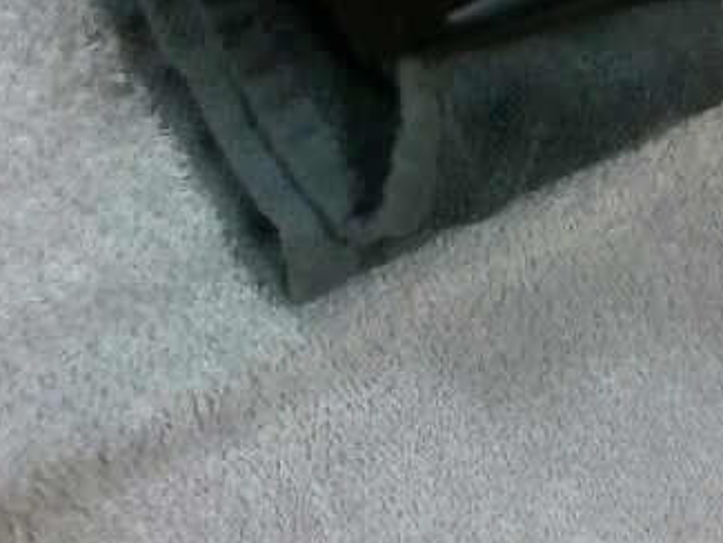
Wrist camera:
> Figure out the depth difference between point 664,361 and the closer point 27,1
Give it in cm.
Taking point 27,1 as the reference, point 664,361 is farther away by 6.0 centimetres.
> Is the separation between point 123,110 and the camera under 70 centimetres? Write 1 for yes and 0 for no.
1
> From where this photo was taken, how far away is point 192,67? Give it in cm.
The z-distance from the camera to point 192,67 is 29.9 centimetres.
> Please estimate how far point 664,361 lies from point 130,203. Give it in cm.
A straight line from point 664,361 to point 130,203 would be 14.6 centimetres long.
